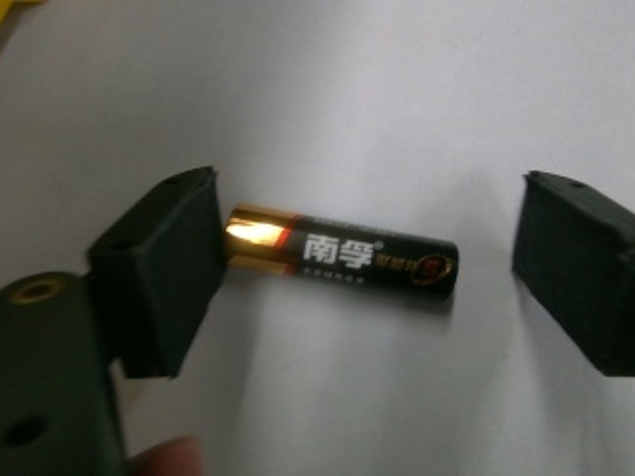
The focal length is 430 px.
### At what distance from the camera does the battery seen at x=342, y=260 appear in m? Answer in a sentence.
I'd say 0.090 metres.

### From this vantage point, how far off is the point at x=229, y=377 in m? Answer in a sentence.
The point at x=229, y=377 sits about 0.095 metres away.

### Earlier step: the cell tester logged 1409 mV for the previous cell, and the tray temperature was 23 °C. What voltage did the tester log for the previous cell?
The tester logged 1409 mV for the previous cell.

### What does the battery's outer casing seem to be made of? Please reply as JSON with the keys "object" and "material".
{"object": "battery casing", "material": "metal with a printed coating"}

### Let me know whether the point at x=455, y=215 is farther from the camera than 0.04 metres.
yep

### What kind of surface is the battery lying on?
It is lying on a plain, smooth, pale greyish-white surface.

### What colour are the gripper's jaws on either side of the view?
Black

